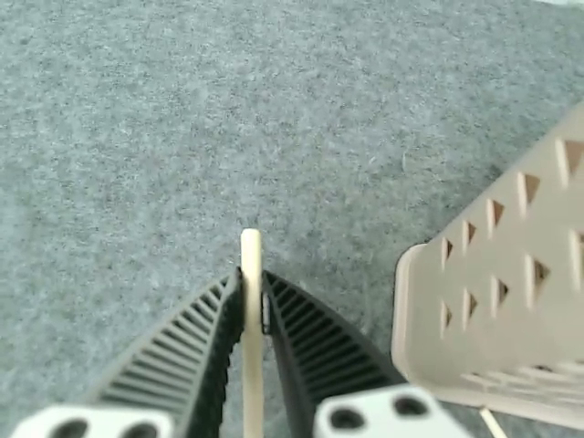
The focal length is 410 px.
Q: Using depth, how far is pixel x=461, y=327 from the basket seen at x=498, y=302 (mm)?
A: 24 mm
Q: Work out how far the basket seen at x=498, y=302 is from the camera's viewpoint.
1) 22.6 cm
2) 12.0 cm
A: 2
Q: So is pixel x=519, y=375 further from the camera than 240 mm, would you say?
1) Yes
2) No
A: 2
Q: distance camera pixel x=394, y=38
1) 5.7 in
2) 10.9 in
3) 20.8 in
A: 2
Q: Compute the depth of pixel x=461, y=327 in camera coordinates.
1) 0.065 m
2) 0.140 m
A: 2
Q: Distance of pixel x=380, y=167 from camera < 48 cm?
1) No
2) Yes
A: 2
